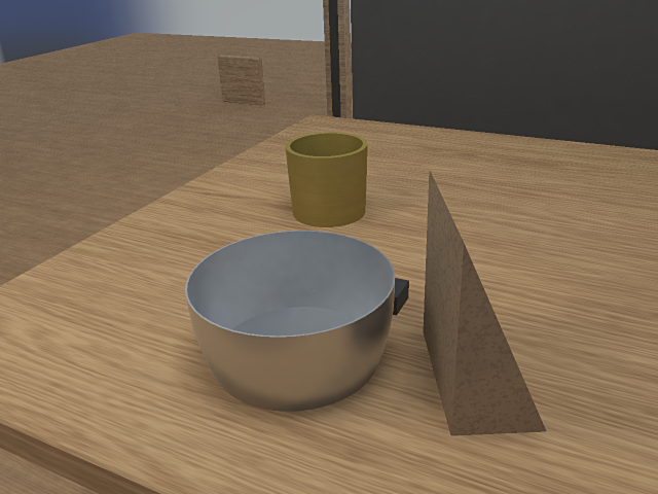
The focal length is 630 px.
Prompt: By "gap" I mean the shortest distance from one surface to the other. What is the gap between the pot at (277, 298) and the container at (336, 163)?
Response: 0.14 metres

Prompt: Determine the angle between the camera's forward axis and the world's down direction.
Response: 63 degrees

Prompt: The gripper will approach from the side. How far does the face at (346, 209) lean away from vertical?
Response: 3 degrees

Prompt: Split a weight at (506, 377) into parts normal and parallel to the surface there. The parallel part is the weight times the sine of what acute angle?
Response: 90 degrees

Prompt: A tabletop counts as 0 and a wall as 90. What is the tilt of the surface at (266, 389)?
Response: 78 degrees

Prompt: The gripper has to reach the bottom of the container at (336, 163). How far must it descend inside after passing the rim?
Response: 0.07 metres

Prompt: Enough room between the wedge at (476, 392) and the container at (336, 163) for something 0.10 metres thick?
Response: yes

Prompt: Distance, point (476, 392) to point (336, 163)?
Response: 0.30 metres

